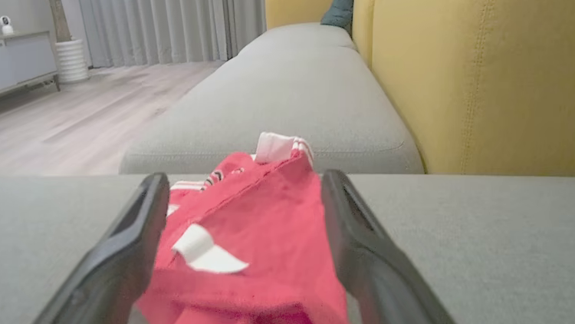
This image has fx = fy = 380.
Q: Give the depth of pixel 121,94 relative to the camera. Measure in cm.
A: 263.7 cm
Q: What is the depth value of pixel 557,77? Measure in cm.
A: 50.8 cm
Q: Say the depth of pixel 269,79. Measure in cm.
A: 103.9 cm
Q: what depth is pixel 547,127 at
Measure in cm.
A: 53.6 cm
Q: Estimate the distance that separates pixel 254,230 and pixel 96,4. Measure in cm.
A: 425.9 cm
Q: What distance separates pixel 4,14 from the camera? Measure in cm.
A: 271.7 cm
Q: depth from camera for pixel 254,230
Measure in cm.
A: 30.3 cm
